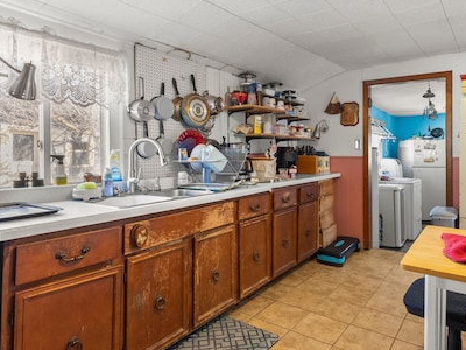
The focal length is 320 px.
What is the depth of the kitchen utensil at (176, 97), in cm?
280.3
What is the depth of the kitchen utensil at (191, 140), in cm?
285.6
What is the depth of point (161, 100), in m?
2.592
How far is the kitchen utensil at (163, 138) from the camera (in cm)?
268.6
